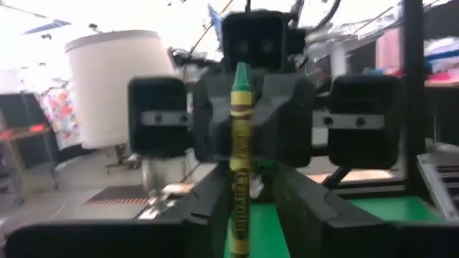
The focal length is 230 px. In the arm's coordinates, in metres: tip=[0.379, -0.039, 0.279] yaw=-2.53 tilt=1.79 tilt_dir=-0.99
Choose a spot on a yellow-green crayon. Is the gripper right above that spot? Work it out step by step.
Yellow-green crayon: pixel (241, 92)
Spot straight below the gripper: (253, 171)
Offset right in the image ≈ -0.001 m
Offset up in the image ≈ -0.009 m (measured in the arm's xy plane; from this camera angle, the point appears above the landing spot)
Image right, in the arm's axes = (cos(yaw), sin(yaw)) = (cos(-2.53), sin(-2.53)) = (-0.819, -0.574)
Image up, in the arm's axes = (-sin(yaw), cos(yaw)) = (0.574, -0.819)
Move = offset right × image right + offset up × image up = -0.001 × (-0.819, -0.574) + (-0.009) × (0.574, -0.819) = (-0.004, 0.008) m
New position = tip + move = (0.379, -0.039) + (-0.004, 0.008) = (0.375, -0.031) m
Length of the move = √((-0.004)² + 0.008²) = 0.009 m
Lined up (within 0.02 m)? 0.009 < 0.02, so yes
